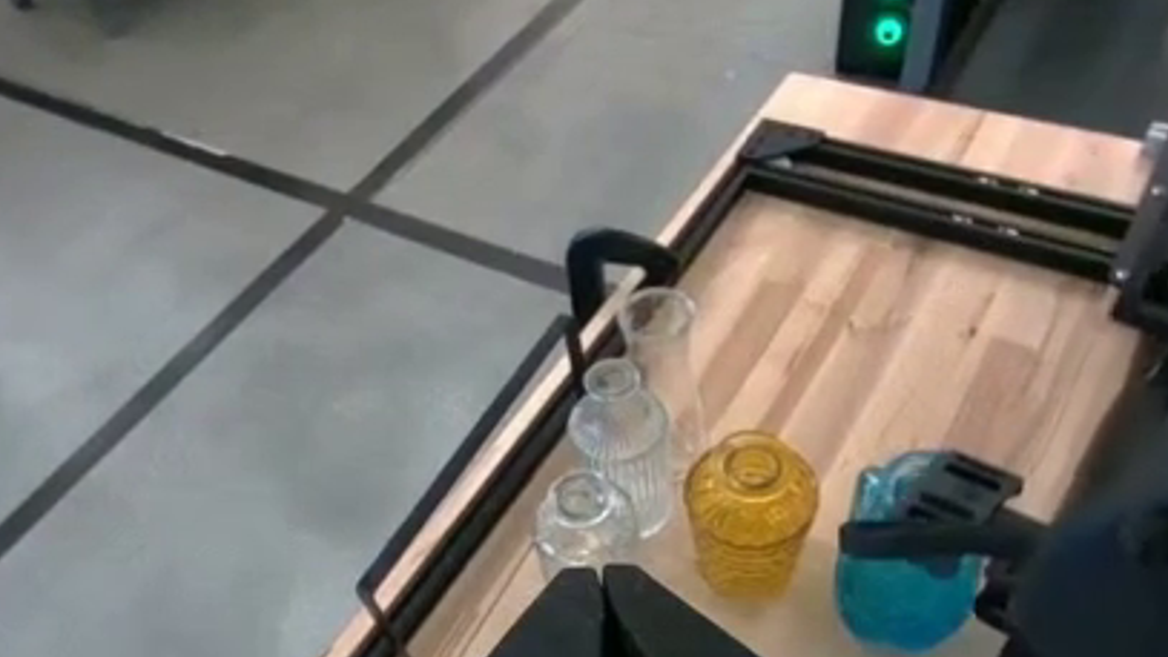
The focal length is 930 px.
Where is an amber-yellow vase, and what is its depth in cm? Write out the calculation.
Pixel: (750, 489)
Edge pixels: (683, 492), (804, 535)
Span in the image = √((804 − 683)² + (535 − 492)²) = 128 px
Physical span ≈ 6.8 cm
Distance = focal length × physical span / span in the image = 930 × 6.8 / 128 = 49.4 cm
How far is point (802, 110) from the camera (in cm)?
88.8
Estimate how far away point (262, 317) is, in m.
2.147
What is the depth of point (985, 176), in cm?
78.4
